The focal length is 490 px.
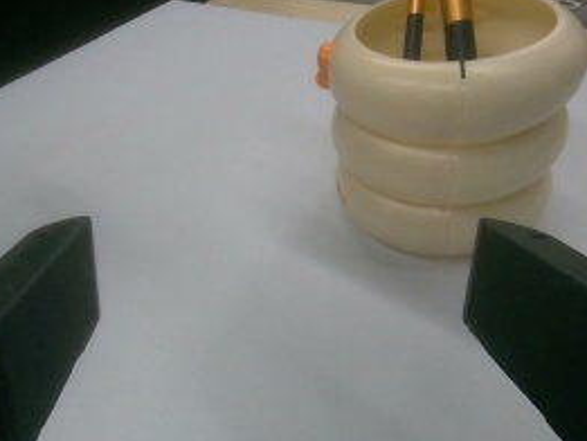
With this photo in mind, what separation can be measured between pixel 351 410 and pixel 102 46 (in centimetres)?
48.4

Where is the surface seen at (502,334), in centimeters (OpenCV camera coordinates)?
(3.7, 2.0, 9.3)

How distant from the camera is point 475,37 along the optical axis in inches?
9.88

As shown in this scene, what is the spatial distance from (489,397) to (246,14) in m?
0.460

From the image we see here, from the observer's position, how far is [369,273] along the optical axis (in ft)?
0.811

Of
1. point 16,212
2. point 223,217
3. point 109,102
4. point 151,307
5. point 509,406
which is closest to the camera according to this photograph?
point 509,406

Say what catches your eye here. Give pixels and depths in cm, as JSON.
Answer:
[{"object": "pot", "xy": [450, 118], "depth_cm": 18.9}]

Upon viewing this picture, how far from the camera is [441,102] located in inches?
7.32

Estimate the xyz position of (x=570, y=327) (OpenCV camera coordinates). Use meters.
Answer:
(0.041, 0.016, 0.079)

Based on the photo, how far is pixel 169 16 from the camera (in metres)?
0.558

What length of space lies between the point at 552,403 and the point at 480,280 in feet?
0.079

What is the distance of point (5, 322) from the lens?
6.1 cm

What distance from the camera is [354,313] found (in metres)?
0.231

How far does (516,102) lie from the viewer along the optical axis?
0.616 ft

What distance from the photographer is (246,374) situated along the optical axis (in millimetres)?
214

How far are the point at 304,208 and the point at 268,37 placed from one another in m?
0.258

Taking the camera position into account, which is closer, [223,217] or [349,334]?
[349,334]
